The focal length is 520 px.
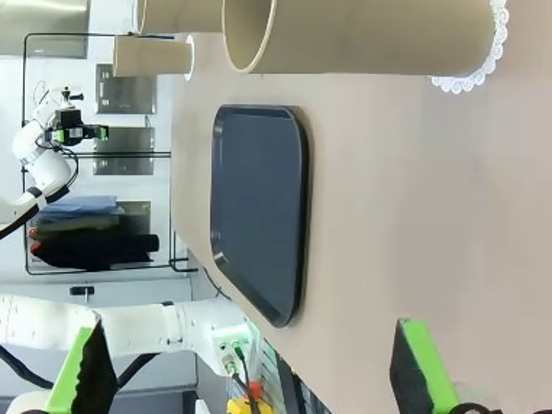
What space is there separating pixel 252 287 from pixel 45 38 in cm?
396.9

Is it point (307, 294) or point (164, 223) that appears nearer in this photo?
point (307, 294)

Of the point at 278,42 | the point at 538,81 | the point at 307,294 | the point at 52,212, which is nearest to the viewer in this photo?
the point at 278,42

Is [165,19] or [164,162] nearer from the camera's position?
[165,19]

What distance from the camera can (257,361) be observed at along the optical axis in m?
1.107

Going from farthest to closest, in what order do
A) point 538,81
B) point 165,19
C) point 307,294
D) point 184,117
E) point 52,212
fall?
point 52,212, point 184,117, point 165,19, point 307,294, point 538,81

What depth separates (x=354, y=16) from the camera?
0.258m

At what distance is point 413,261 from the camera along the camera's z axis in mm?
403

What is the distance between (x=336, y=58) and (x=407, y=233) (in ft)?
0.595

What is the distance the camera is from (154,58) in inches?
39.36

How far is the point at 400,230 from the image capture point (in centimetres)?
41.8

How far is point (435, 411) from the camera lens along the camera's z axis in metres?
0.100

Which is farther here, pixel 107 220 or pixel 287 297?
pixel 107 220

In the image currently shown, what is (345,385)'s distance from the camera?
0.502 metres

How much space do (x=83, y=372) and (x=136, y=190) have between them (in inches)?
168.39

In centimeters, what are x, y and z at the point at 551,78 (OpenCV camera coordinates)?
(16.1, -7.3, 27.2)

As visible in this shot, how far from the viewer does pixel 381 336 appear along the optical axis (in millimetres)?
442

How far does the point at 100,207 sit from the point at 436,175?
398.5cm

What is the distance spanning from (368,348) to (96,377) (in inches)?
14.65

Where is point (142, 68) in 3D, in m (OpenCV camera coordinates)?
(-0.263, -0.274, 0.997)

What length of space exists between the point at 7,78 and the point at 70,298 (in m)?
1.934

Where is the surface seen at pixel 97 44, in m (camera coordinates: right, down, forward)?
(-1.467, -1.349, 4.042)

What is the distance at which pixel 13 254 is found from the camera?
4.045 meters
